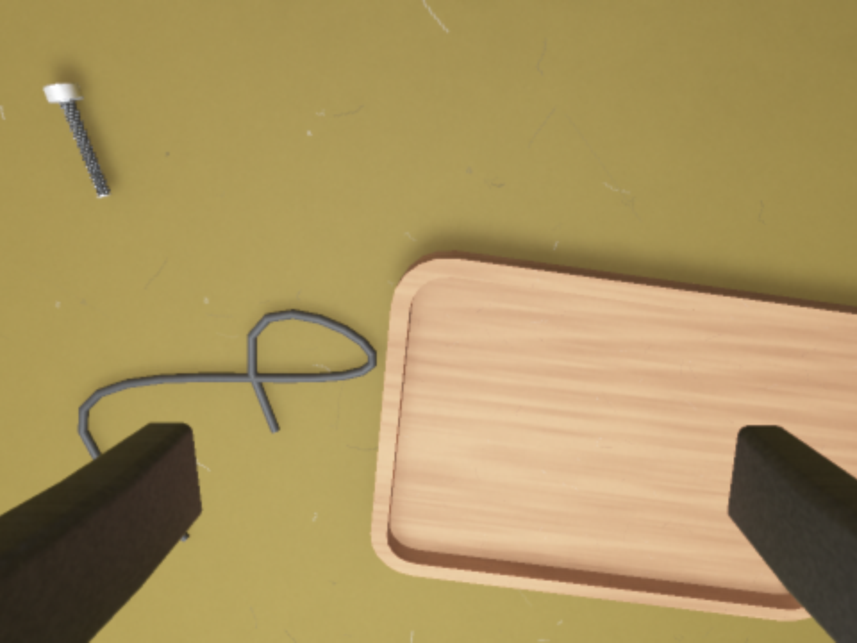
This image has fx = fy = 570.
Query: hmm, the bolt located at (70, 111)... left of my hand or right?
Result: It's left for the bolt located at (70, 111).
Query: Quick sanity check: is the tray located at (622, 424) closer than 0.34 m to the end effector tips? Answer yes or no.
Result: yes
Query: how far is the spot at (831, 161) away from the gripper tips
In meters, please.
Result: approx 0.206 m
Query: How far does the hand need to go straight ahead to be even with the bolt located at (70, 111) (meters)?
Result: 0.137 m forward.
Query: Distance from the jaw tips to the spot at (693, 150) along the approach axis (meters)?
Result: 0.139 m or so.
